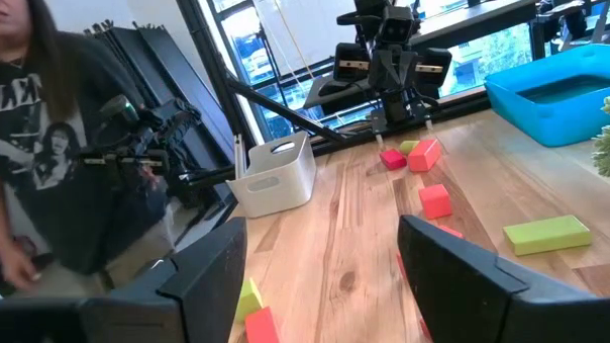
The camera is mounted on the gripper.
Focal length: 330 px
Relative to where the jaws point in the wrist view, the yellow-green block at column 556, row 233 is 10.2 centimetres down.
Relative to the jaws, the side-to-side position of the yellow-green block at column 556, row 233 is 22.9 centimetres right.
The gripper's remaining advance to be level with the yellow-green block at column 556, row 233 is 16.5 centimetres.
